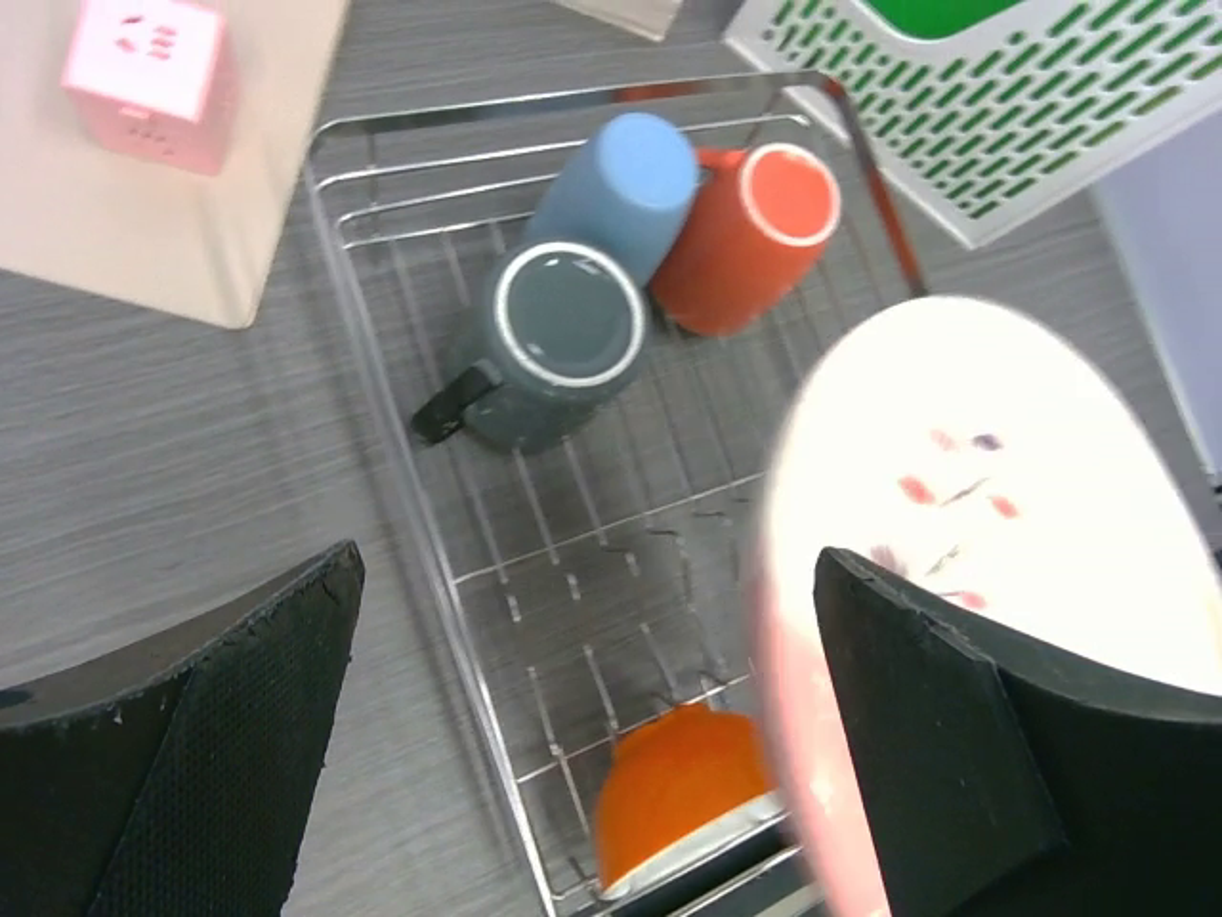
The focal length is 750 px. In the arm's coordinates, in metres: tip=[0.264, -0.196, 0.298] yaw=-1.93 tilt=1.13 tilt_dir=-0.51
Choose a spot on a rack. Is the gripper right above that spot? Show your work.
Rack: pixel (579, 564)
Going straight down, the gripper lands at: (442, 606)
Offset right in the image ≈ 0.078 m
Offset up in the image ≈ 0.025 m
Image right, in the arm's axes = (cos(yaw), sin(yaw)) = (cos(-1.93), sin(-1.93)) = (-0.352, -0.936)
Image up, in the arm's axes = (-sin(yaw), cos(yaw)) = (0.936, -0.352)
Move = offset right · image right + offset up · image up = 0.078 · (-0.352, -0.936) + 0.025 · (0.936, -0.352) = (-0.004, -0.082) m
New position = tip + move = (0.264, -0.196) + (-0.004, -0.082) = (0.260, -0.278) m
Length of the move = √((-0.004)² + (-0.082)²) = 0.082 m
Lined up (within 0.02 m)? 0.082 ≥ 0.02, so no
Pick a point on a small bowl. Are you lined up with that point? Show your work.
Small bowl: pixel (690, 784)
Going straight down, the gripper lands at: (442, 606)
Offset right in the image ≈ 0.096 m
Offset up in the image ≈ -0.078 m
Image right, in the arm's axes = (cos(yaw), sin(yaw)) = (cos(-1.93), sin(-1.93)) = (-0.352, -0.936)
Image up, in the arm's axes = (-sin(yaw), cos(yaw)) = (0.936, -0.352)
Move = offset right · image right + offset up · image up = 0.096 · (-0.352, -0.936) + (-0.078) · (0.936, -0.352) = (-0.107, -0.062) m
New position = tip + move = (0.264, -0.196) + (-0.107, -0.062) = (0.157, -0.258) m
Length of the move = √((-0.107)² + (-0.062)²) = 0.124 m
Lined up (within 0.02 m)? 0.124 ≥ 0.02, so no
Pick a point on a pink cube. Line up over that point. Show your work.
Pink cube: pixel (149, 77)
Going straight down, the gripper lands at: (442, 606)
Offset right in the image ≈ -0.157 m
Offset up in the image ≈ 0.243 m
Image right, in the arm's axes = (cos(yaw), sin(yaw)) = (cos(-1.93), sin(-1.93)) = (-0.352, -0.936)
Image up, in the arm's axes = (-sin(yaw), cos(yaw)) = (0.936, -0.352)
Move = offset right · image right + offset up · image up = -0.157 · (-0.352, -0.936) + 0.243 · (0.936, -0.352) = (0.283, 0.061) m
New position = tip + move = (0.264, -0.196) + (0.283, 0.061) = (0.547, -0.135) m
Length of the move = √(0.283² + 0.061²) = 0.289 m
Lined up to begin with (within 0.02 m)? 0.289 ≥ 0.02, so no
